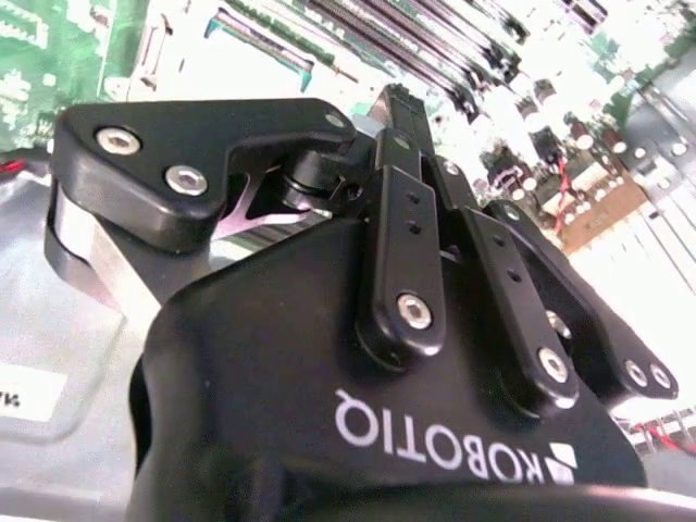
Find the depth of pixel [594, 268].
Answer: 0.196 meters
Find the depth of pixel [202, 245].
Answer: 0.077 meters
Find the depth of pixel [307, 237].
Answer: 0.075 meters
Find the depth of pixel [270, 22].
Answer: 0.159 meters
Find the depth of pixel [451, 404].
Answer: 0.062 meters
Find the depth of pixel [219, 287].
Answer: 0.060 meters
